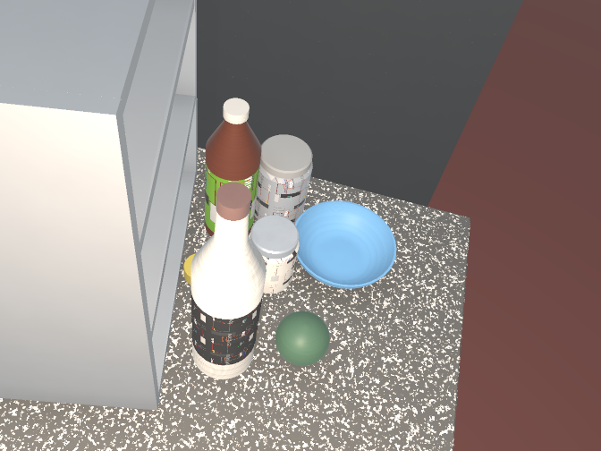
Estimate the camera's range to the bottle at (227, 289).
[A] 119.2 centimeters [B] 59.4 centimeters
[B] 59.4 centimeters
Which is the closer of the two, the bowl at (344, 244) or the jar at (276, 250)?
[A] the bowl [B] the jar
[B] the jar
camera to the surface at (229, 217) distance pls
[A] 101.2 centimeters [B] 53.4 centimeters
[B] 53.4 centimeters
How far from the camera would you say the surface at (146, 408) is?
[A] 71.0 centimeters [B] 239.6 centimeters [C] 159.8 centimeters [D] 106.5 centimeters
[A] 71.0 centimeters
